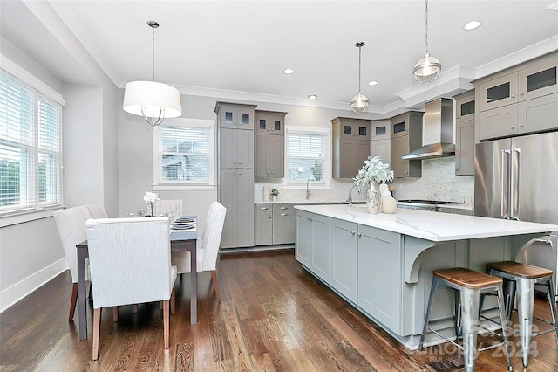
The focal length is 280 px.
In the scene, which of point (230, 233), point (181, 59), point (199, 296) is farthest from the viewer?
point (230, 233)

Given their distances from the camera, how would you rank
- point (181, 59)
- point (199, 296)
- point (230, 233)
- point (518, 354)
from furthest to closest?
1. point (230, 233)
2. point (181, 59)
3. point (199, 296)
4. point (518, 354)

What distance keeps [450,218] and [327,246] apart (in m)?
1.21

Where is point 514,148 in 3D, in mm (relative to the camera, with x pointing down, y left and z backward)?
(-433, -2756, -3242)

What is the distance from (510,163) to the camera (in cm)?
328

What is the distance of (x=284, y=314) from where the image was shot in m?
2.55

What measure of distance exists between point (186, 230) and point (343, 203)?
4056mm

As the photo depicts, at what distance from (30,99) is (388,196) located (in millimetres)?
4067

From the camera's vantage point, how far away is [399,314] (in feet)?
6.54

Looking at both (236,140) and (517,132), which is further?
(236,140)

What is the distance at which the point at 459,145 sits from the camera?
433 cm

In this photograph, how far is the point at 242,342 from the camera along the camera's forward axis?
2107 millimetres

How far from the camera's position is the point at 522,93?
3363 millimetres

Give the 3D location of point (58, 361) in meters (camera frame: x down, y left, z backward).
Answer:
(1.18, 1.47, -1.86)

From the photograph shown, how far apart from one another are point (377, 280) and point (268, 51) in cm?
297

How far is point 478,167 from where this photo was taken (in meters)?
3.71

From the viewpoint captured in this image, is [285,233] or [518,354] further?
[285,233]

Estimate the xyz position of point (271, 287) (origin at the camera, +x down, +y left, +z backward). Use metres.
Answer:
(1.18, 0.09, -3.22)

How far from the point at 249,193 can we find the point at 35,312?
315 cm

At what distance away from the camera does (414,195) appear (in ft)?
18.4

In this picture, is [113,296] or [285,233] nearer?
[113,296]

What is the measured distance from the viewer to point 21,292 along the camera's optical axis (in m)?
2.88

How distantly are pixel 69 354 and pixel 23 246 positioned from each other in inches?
67.5
